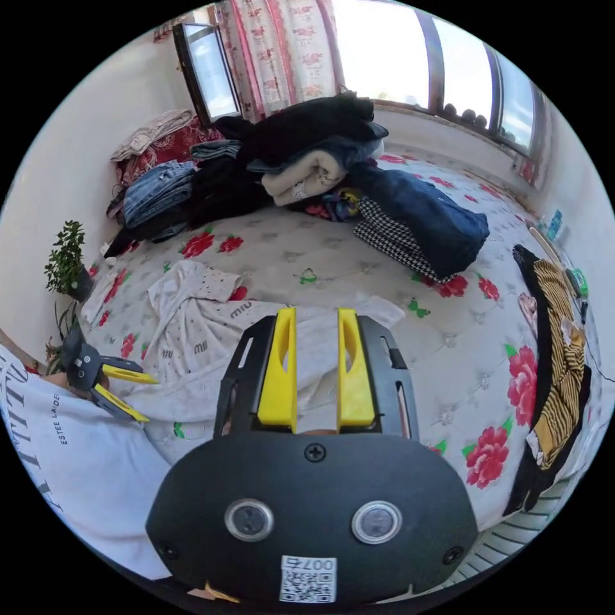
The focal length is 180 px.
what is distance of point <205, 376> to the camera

0.329 metres

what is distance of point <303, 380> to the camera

0.311 metres

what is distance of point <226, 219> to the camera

0.631 metres

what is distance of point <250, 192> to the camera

0.554 metres

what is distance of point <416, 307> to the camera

0.360 metres

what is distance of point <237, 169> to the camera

0.458 metres

